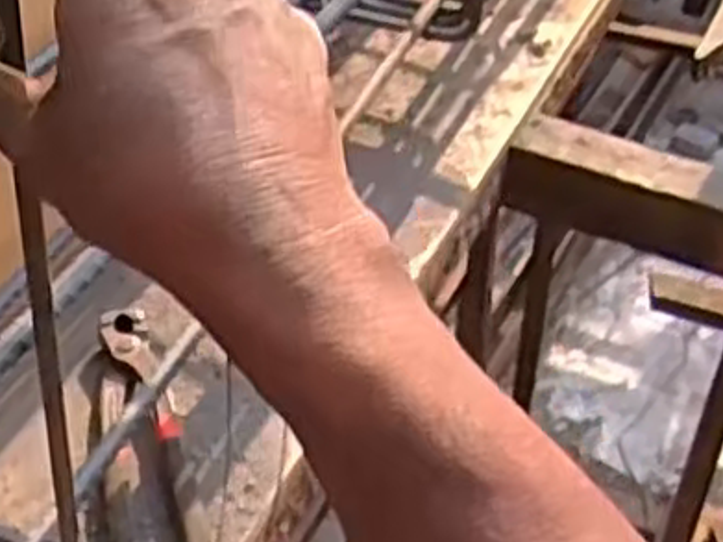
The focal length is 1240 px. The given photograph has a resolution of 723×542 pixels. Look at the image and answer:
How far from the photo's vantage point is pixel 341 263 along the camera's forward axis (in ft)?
1.05

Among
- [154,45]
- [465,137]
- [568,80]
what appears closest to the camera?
[154,45]

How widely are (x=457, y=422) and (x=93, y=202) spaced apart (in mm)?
111

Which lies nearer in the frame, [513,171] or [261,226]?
[261,226]

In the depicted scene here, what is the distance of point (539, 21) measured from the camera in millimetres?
1032

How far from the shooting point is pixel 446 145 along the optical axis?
0.90 m

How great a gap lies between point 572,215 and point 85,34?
65.8 centimetres

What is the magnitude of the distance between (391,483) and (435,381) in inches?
1.11

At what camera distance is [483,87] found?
0.96m

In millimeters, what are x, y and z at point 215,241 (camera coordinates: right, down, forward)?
(-37, -8, 313)

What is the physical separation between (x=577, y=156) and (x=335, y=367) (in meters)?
0.62

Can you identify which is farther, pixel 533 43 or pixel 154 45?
pixel 533 43

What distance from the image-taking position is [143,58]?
310mm

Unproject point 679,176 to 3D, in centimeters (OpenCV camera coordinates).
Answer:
(23.2, -6.9, 90.1)

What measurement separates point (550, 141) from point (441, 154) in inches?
3.45

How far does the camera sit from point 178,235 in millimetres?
316

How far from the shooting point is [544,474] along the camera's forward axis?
0.32 metres

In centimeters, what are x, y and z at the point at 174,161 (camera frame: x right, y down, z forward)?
(-4.7, -2.8, 31.2)

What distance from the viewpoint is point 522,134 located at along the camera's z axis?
0.93 metres

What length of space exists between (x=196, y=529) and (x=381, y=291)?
12.81 inches

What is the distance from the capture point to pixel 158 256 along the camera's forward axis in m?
0.32

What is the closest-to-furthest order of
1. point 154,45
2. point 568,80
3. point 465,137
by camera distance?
1. point 154,45
2. point 465,137
3. point 568,80

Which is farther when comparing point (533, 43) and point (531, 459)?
point (533, 43)
